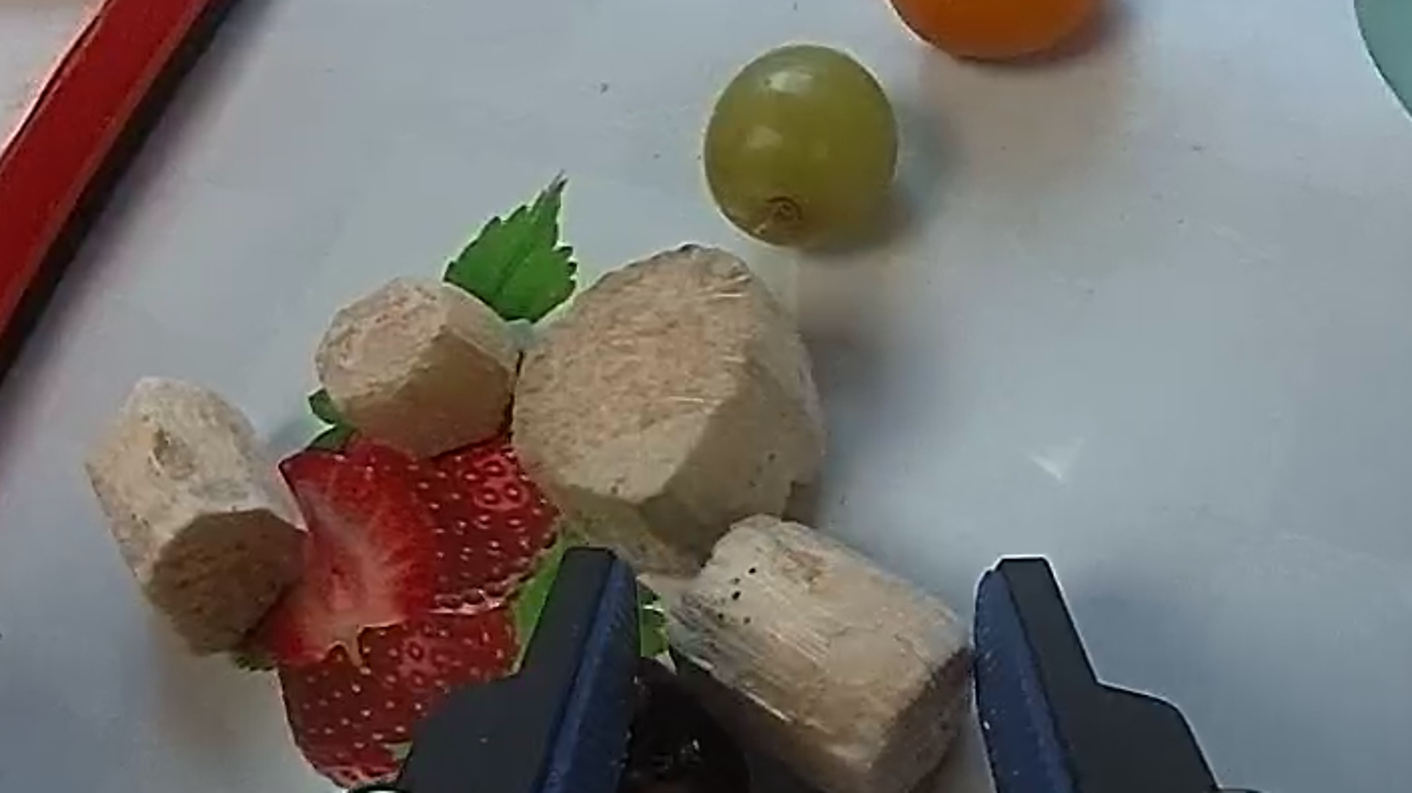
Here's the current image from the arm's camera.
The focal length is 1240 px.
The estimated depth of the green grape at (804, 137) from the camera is 159 mm.
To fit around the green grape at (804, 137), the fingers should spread 26 mm.
